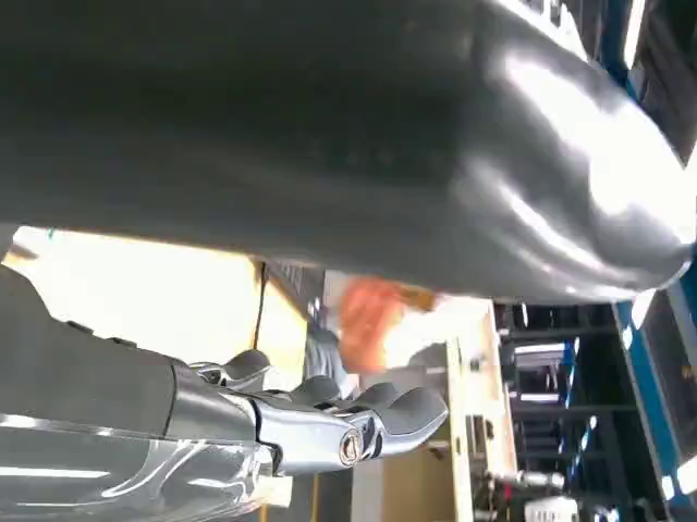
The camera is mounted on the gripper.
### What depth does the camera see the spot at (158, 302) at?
Somewhere near 46.1 cm.

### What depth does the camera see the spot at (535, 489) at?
Somewhere near 359.9 cm.

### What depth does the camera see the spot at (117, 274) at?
Somewhere near 41.7 cm.

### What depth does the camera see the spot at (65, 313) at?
Somewhere near 36.0 cm.

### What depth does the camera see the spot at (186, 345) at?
Somewhere near 49.6 cm.

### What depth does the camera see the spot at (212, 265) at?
Somewhere near 56.3 cm.

